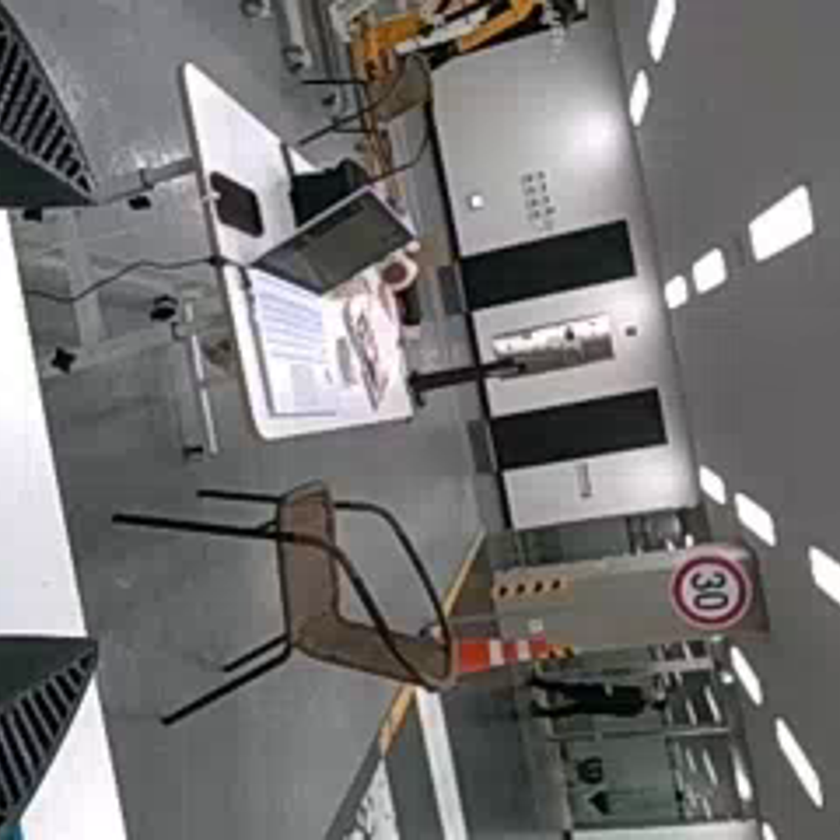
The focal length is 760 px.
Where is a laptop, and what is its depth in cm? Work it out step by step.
Position in the image: (341, 246)
Opposite edges: (287, 280), (391, 210)
Apparent size = √((391 - 287)² + (280 - 210)²) = 125 px
Real size ≈ 22.0 cm
Depth = focal length × real size / apparent size = 760 × 22.0 / 125 = 133.8 cm
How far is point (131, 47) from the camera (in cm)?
249.2
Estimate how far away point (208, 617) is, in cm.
229.4
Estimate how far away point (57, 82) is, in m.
2.052
